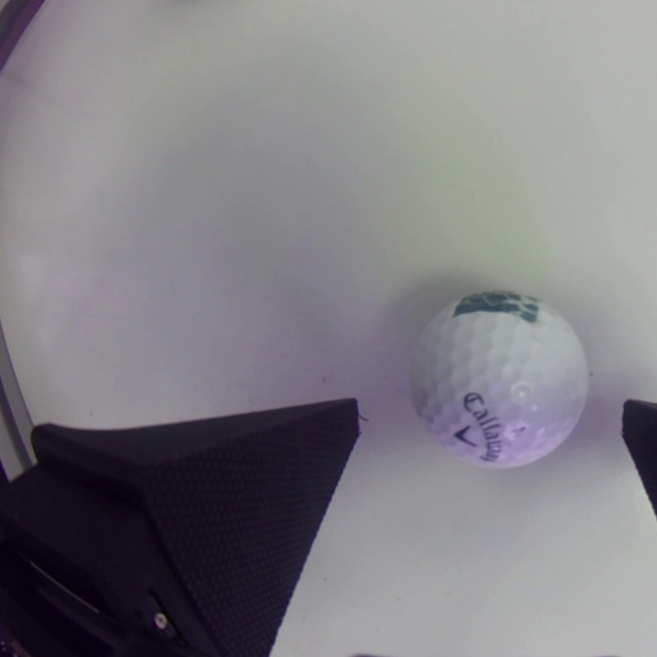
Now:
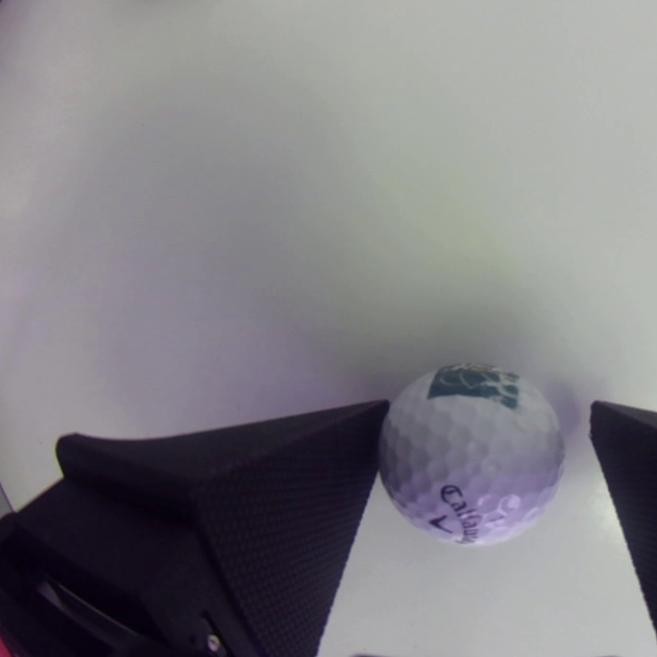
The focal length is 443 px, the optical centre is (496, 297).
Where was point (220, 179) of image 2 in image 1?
[265, 152]
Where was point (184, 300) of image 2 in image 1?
[233, 263]
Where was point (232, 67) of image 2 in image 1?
[271, 55]
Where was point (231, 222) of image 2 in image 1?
[277, 189]
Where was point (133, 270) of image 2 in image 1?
[184, 241]
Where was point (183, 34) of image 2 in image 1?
[221, 30]
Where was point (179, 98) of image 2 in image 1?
[222, 86]
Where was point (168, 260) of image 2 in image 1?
[217, 229]
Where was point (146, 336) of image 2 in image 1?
[196, 300]
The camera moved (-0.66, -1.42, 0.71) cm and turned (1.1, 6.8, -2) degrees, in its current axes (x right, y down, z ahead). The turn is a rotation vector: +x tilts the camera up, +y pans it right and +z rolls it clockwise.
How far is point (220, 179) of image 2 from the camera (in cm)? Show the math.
Same point in image 1: (265, 152)
Lens distortion: too large to triangulate
Depth by eye ≈ 12.5 cm
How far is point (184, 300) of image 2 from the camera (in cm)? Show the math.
Same point in image 1: (233, 263)
Lens distortion: too large to triangulate
Depth by eye ≈ 11.9 cm
